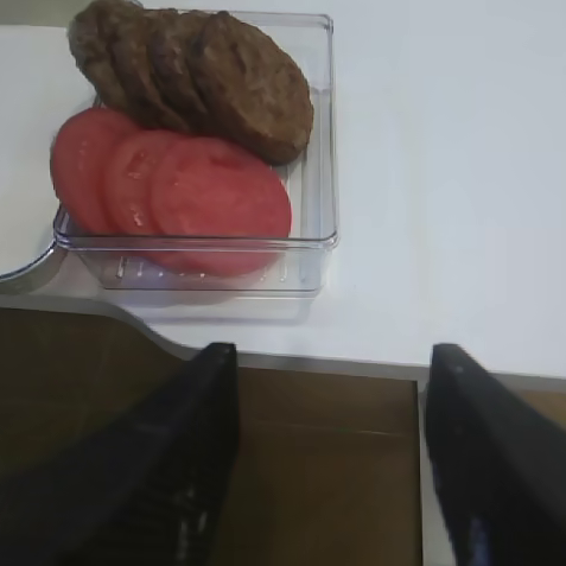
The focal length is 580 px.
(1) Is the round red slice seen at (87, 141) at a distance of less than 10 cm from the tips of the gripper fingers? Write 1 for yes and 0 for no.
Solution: 0
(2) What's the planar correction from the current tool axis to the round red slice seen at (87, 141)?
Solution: left by 12.0 cm, then up by 2.0 cm
